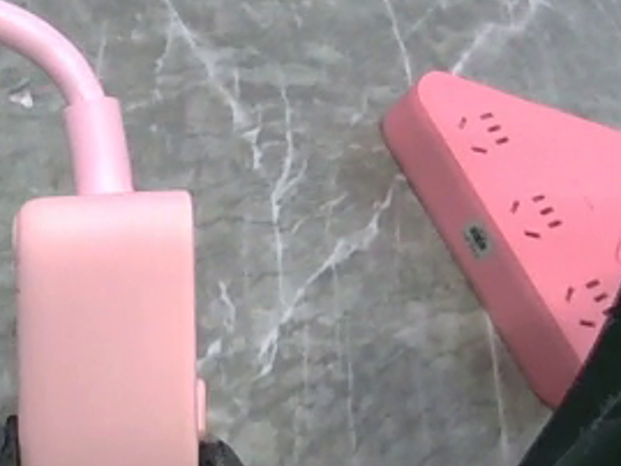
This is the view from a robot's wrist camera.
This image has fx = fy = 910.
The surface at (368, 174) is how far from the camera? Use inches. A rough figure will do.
Looks like 16 in.
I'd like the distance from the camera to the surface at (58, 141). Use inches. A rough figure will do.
12 in from the camera.
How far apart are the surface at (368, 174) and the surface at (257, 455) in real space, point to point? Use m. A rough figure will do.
Roughly 0.15 m in a straight line.
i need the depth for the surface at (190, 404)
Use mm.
Close to 131 mm.
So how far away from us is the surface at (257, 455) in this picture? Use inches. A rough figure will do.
The camera is 11 in from the surface at (257, 455).
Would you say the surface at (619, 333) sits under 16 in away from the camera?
yes
